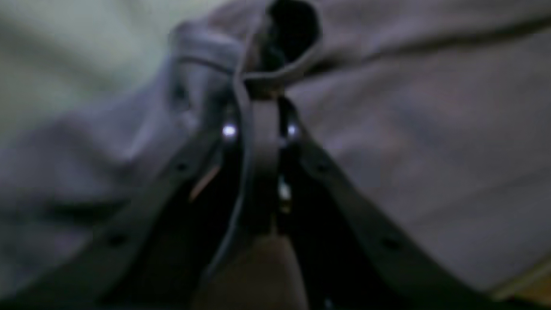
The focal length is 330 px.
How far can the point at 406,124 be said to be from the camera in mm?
179

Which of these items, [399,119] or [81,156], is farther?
[399,119]

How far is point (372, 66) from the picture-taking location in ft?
0.580

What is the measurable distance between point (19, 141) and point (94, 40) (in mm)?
61

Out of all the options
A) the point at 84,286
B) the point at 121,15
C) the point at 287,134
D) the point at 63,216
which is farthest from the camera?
the point at 121,15

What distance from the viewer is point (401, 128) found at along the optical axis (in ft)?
0.582

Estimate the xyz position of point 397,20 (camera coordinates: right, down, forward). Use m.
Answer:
(0.068, -0.076, 0.184)

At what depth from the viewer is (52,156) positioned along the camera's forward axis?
0.132 metres

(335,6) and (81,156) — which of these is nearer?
(81,156)

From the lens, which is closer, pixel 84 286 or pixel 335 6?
pixel 84 286

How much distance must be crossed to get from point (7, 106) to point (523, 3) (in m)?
0.298

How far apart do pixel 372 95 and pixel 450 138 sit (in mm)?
50

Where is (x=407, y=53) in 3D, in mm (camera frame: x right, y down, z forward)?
(74, -57, 185)

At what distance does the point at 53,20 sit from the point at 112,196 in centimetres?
10.2

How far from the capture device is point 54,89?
0.151 meters

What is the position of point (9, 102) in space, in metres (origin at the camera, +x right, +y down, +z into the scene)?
(-0.128, -0.025, 0.145)

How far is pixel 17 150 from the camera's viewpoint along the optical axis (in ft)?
0.452

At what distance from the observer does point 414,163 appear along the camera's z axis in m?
0.176

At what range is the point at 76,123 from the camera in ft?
0.440

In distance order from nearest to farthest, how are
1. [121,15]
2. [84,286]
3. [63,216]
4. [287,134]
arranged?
[84,286]
[287,134]
[63,216]
[121,15]

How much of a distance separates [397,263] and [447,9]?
0.185 metres

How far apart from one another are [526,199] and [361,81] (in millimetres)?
111

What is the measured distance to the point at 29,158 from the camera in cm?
13.4
